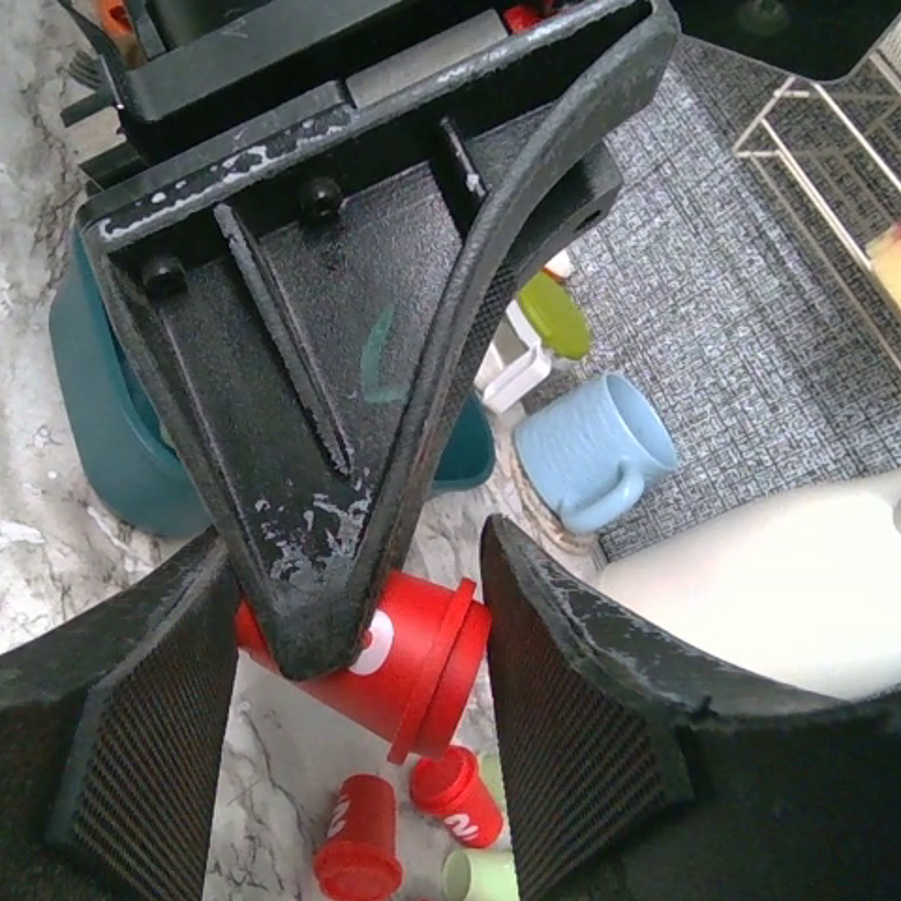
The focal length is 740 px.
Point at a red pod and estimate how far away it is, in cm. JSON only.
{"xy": [449, 789], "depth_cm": 34.1}
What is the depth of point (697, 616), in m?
0.456
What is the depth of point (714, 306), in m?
0.608
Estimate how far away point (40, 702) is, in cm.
6.0
